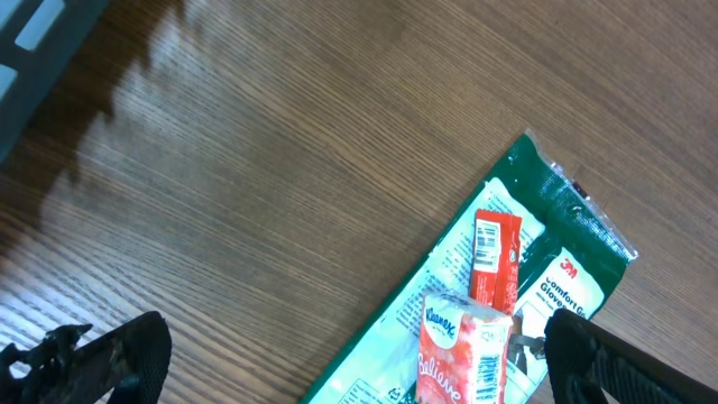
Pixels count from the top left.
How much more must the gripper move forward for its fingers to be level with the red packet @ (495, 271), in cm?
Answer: 11.6 centimeters
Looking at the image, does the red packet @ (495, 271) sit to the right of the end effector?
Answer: Yes
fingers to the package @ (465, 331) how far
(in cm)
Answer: 11.3 centimeters
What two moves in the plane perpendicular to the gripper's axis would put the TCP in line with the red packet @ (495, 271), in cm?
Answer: 8.5 centimeters right / 6.7 centimeters down
